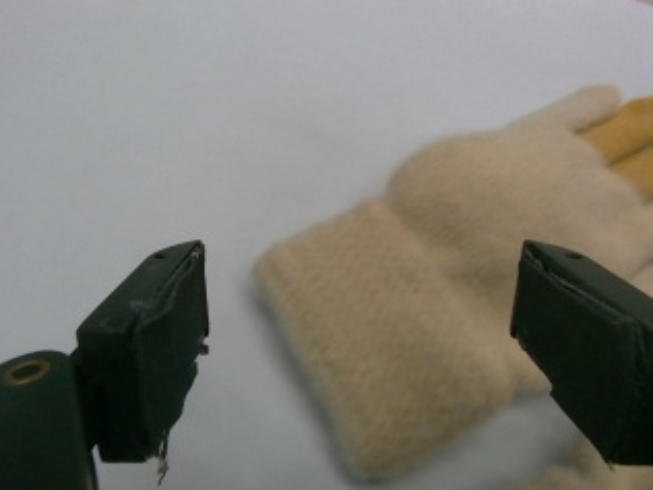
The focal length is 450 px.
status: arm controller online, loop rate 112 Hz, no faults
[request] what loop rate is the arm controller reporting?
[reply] The arm controller is reporting a loop rate of 112 Hz.
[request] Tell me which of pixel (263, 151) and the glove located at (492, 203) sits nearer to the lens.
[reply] The glove located at (492, 203)
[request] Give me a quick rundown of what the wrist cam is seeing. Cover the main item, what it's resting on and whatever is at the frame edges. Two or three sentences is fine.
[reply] A beige fabric glove with yellow-orange on some of its fingers lies on a plain pale surface, running off the right side of the frame. Dark, worn gripper jaws show at the lower left and right, and a bit more beige fabric is visible in the bottom right corner. The image is a little blurry.
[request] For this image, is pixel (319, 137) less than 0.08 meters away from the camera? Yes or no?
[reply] No
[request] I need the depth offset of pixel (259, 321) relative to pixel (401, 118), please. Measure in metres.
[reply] -0.051 meters
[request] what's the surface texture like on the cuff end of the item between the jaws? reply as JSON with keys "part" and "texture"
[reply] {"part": "cuff", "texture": "fuzzy knit"}
